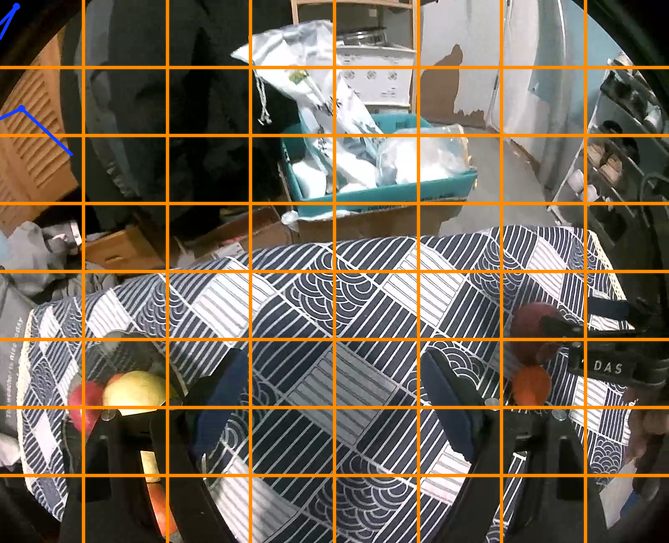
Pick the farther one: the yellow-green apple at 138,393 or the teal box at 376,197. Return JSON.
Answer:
{"result": "teal box"}
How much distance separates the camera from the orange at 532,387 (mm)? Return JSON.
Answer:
{"result_mm": 177}
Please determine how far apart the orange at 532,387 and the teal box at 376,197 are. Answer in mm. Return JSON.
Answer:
{"result_mm": 345}
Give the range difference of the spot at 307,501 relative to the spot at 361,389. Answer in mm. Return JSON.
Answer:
{"result_mm": -66}
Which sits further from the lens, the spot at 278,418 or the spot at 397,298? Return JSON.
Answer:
{"result": "spot at 397,298"}
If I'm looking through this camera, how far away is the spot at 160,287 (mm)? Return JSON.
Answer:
{"result_mm": 265}
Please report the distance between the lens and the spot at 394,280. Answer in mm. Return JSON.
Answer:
{"result_mm": 266}
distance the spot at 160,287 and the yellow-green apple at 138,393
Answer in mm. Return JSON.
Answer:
{"result_mm": 149}
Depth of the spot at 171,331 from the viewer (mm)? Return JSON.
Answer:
{"result_mm": 243}
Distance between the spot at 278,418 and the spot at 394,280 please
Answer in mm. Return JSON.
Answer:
{"result_mm": 177}
